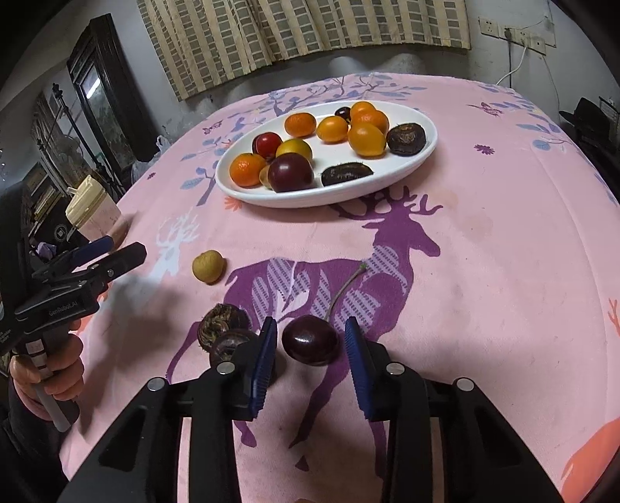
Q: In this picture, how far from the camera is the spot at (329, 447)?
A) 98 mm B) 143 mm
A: A) 98 mm
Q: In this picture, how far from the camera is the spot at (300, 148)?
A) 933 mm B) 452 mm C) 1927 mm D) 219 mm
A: D) 219 mm
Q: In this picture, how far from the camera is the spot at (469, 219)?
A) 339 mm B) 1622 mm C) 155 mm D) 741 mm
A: C) 155 mm
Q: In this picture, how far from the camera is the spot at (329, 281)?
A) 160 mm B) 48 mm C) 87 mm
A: A) 160 mm
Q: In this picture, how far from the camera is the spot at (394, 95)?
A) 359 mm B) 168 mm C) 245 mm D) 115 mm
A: A) 359 mm
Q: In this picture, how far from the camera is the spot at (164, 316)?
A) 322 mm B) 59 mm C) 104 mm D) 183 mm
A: D) 183 mm
